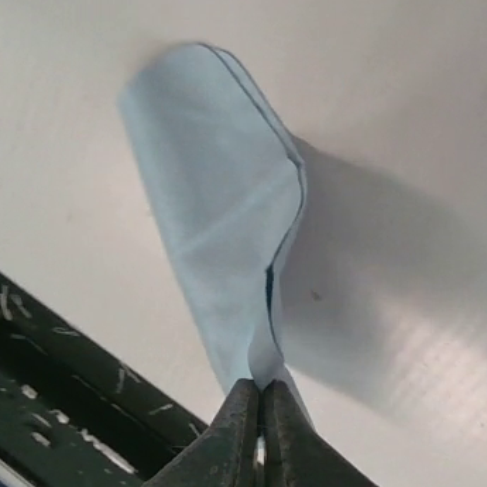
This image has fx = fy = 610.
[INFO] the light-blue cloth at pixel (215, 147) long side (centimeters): 9.8
